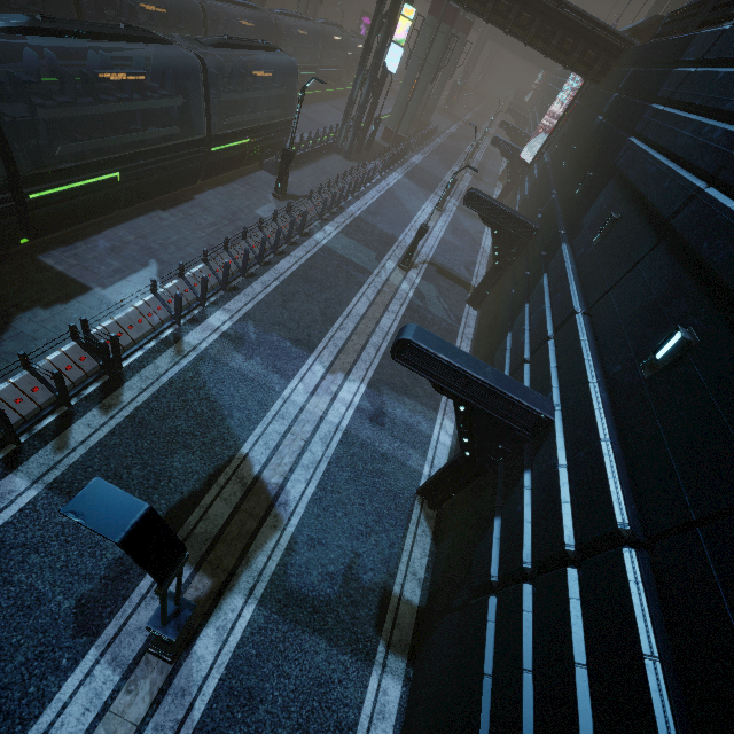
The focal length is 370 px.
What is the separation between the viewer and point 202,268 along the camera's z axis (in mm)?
12695

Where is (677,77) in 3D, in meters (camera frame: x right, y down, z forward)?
(9.15, -8.54, 10.83)

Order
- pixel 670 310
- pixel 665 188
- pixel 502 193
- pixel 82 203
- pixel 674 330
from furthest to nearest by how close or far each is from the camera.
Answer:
pixel 502 193 → pixel 82 203 → pixel 665 188 → pixel 670 310 → pixel 674 330

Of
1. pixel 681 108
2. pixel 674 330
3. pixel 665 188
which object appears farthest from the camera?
pixel 681 108

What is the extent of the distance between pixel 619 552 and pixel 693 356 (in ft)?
10.1

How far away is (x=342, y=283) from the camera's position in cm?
1655

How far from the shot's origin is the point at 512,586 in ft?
20.4

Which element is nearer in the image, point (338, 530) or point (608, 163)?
point (338, 530)

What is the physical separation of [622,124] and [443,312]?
958 centimetres

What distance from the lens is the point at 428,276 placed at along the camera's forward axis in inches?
791

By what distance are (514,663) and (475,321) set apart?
1550cm

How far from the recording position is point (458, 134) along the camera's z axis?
1980 inches

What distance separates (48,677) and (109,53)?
2621 centimetres

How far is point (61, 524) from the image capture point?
24.1 ft

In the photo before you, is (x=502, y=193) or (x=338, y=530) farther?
(x=502, y=193)

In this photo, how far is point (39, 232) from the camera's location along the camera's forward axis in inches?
458

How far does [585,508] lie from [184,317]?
11781mm

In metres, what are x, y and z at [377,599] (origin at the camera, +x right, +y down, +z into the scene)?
(0.26, 5.47, 8.65)

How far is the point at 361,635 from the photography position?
317 inches

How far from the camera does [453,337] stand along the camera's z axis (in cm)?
1712

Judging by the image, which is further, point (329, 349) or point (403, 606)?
point (329, 349)

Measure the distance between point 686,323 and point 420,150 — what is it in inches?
1481

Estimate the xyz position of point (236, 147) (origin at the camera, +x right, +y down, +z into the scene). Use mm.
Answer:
(-6534, -11024, 18422)
